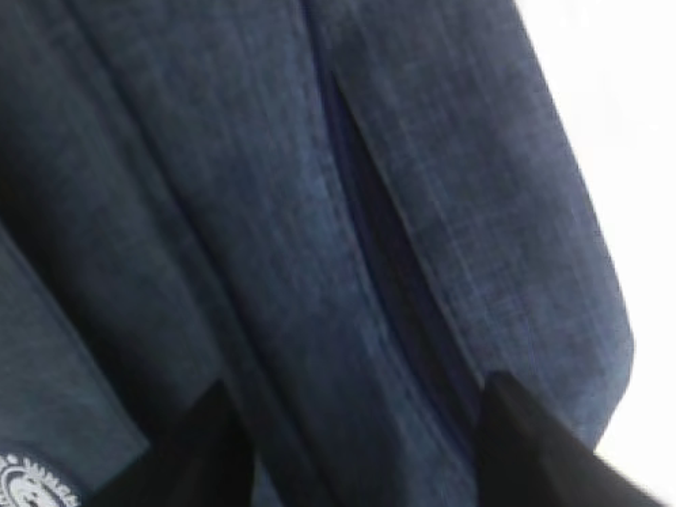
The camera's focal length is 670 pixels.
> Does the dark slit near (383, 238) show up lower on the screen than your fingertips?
No.
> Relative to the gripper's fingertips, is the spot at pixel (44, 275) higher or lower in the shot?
Higher.
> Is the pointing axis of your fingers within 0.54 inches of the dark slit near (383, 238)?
No.
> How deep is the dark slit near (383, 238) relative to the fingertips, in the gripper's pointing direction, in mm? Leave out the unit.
8
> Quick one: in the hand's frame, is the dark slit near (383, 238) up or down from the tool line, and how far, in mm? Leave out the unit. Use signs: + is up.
32
